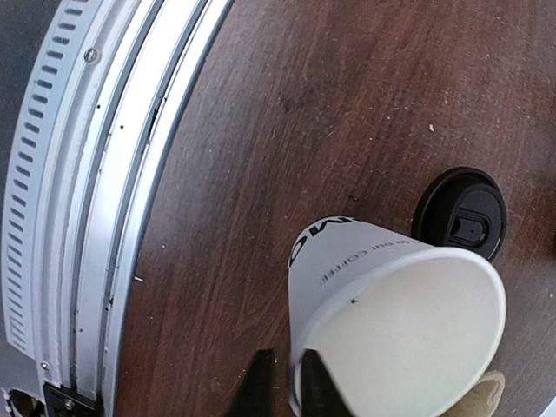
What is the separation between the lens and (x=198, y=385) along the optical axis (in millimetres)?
208

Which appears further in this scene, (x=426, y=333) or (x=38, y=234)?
(x=38, y=234)

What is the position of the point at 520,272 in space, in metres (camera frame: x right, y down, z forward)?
(0.232, 0.064, 0.217)

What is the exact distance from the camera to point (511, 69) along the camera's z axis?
17.7cm

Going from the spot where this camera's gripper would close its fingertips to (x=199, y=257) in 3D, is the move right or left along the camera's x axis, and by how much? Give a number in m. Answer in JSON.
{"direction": "left", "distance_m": 0.056}

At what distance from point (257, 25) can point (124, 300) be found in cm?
20.9

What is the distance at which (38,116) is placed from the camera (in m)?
0.152

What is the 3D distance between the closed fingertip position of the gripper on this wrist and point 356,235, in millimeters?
62

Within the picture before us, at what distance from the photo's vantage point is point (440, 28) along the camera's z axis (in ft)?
0.547

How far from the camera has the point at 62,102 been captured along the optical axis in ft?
0.502

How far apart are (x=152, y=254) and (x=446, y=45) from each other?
0.255m

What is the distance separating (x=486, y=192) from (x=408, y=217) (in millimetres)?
62

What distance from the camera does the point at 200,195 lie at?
178 millimetres

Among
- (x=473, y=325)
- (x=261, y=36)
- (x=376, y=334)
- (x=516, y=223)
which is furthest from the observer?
(x=516, y=223)

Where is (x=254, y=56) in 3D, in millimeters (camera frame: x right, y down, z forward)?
(-17, -91, 163)

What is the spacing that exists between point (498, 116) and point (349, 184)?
0.463 feet

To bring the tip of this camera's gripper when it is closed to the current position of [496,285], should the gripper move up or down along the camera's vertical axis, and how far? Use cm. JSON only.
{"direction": "up", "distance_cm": 2.6}

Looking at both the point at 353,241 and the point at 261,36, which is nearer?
the point at 353,241

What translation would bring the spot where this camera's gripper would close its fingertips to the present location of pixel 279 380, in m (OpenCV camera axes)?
(-0.004, 0.087, 0.121)

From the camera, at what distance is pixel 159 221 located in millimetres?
179

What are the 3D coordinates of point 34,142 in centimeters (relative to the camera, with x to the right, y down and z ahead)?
(-17.8, -4.6, 15.5)

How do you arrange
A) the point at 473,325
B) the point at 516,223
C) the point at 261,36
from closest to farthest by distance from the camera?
the point at 473,325 → the point at 261,36 → the point at 516,223

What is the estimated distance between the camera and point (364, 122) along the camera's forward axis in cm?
17.7

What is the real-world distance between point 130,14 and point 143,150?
0.094 metres

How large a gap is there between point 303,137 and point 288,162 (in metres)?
0.018

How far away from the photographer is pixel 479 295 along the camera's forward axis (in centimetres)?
9.2

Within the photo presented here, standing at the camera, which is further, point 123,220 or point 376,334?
point 123,220
